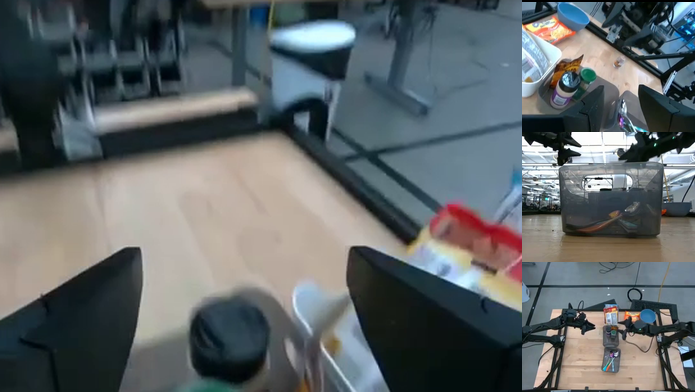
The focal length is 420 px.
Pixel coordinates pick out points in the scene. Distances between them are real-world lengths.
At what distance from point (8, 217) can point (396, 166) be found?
2.148 meters

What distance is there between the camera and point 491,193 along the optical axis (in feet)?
7.144

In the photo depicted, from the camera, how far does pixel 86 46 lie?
6.317 ft

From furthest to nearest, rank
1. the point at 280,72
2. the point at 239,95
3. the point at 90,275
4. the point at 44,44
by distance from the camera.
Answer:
the point at 280,72, the point at 239,95, the point at 44,44, the point at 90,275

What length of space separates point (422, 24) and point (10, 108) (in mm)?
2997

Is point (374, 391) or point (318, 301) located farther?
point (318, 301)

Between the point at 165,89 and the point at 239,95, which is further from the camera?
the point at 165,89

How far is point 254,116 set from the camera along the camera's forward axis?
68.3 cm

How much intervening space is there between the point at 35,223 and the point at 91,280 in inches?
17.55

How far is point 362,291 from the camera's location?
0.102 metres

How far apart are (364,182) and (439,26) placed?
4.957 m

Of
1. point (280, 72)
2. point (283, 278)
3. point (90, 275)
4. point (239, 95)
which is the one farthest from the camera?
point (280, 72)

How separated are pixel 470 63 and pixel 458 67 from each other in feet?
0.595

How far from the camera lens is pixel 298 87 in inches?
86.20

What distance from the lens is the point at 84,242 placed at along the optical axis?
17.27 inches

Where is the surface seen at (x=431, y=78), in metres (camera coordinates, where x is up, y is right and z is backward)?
(0.945, 1.343, -3.512)

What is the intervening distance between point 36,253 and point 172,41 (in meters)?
1.926

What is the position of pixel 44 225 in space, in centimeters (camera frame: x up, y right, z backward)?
(-3.5, -25.4, -45.5)

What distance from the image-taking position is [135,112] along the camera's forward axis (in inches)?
27.39

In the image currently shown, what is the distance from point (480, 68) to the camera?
3.712 metres

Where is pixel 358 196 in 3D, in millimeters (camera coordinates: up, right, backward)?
(0, 117, -531)

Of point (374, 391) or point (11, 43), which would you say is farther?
point (11, 43)

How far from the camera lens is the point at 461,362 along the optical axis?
0.072 metres
